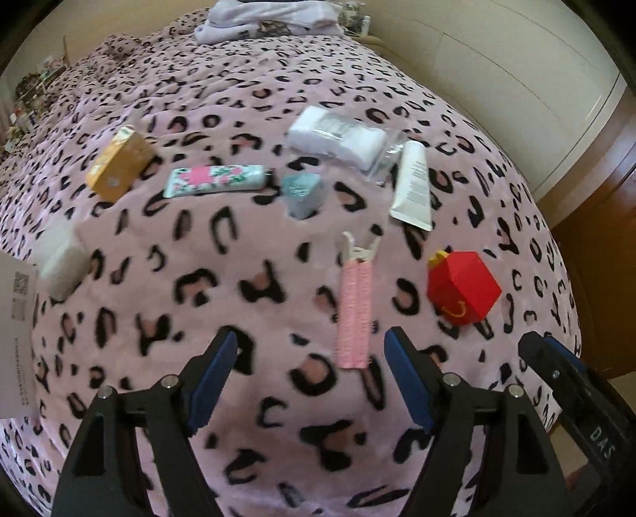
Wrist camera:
> Ranking pixel [291, 97] and the pink clip at [355, 306] by distance from the camera, which comes out farther?
Pixel [291, 97].
> Report the depth value at the teal cap at [301, 193]. Answer in meters.
0.198 m.
> Which is at a greater distance from the camera, the floral tube at [217, 180] or the red box at [463, 288]?
The floral tube.
> How far does the camera sit from the orange box at [119, 164], in meters?
0.187 m.
> how about pixel [483, 296], is it farther than 0.11 m from the camera
Yes.
> Calculate the distance from the orange box at [119, 164] to the white packet at [338, 138]. Answer in meters.
0.235 m.
